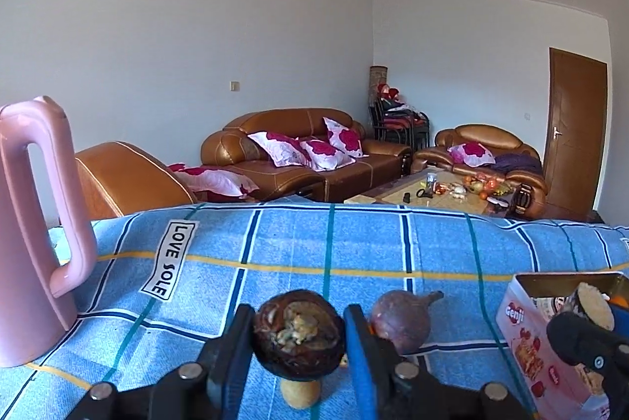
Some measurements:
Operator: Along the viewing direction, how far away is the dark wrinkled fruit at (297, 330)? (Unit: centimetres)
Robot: ~10.2 centimetres
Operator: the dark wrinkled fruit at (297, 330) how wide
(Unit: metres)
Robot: ~0.033 metres
